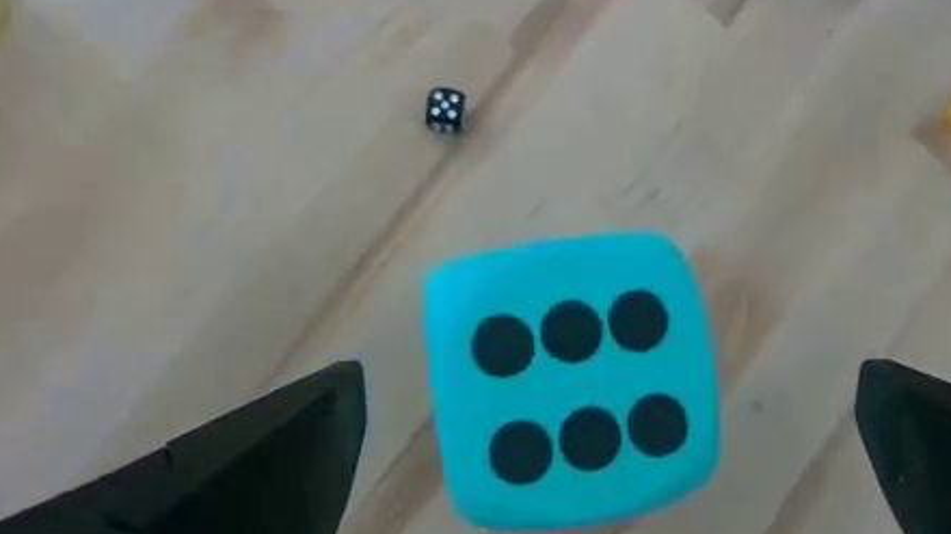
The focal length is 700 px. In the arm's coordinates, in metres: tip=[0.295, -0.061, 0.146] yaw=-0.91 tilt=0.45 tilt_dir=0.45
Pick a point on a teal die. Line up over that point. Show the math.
Teal die: pixel (569, 331)
Where the gripper would land: (561, 360)
Offset right in the picture ≈ 0.003 m
Offset up in the picture ≈ 0.008 m
Picture right, in the arm's axes = (cos(yaw), sin(yaw)) = (cos(-0.91), sin(-0.91)) = (0.614, -0.790)
Picture up, in the arm's axes = (-sin(yaw), cos(yaw)) = (0.790, 0.614)
Move = offset right × picture right + offset up × picture up = 0.003 × (0.614, -0.790) + 0.008 × (0.790, 0.614) = (0.008, 0.003) m
Target = tip + move = (0.295, -0.061) + (0.008, 0.003) = (0.303, -0.058) m
Length of the move = √(0.008² + 0.003²) = 0.009 m
Lined up before the move (within 0.02 m)? 0.009 < 0.02, so yes
